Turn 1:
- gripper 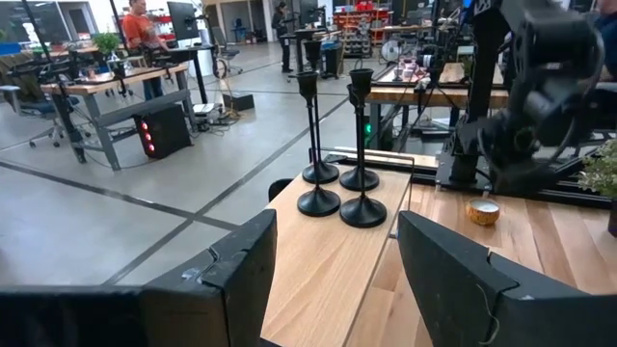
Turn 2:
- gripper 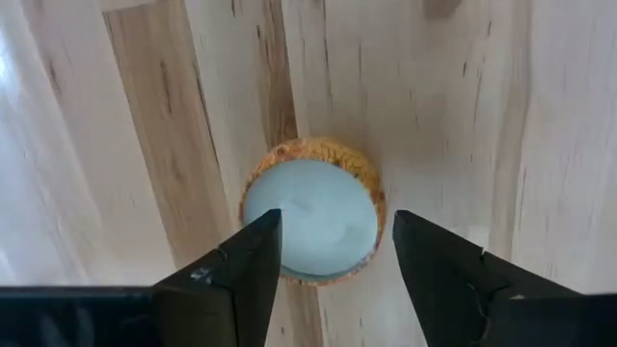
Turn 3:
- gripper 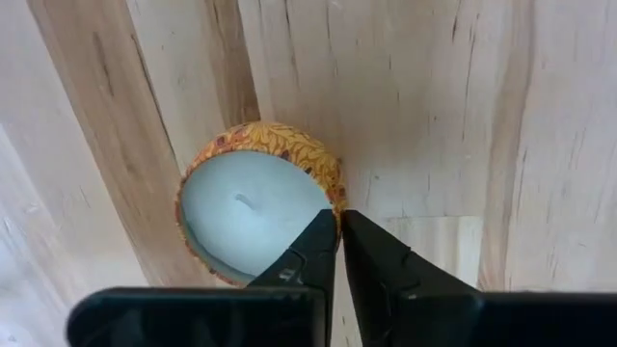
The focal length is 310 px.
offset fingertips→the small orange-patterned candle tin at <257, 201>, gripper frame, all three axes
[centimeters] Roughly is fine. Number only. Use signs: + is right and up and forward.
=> -3, 1, 1
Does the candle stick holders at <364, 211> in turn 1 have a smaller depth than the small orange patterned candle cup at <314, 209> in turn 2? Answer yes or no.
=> No
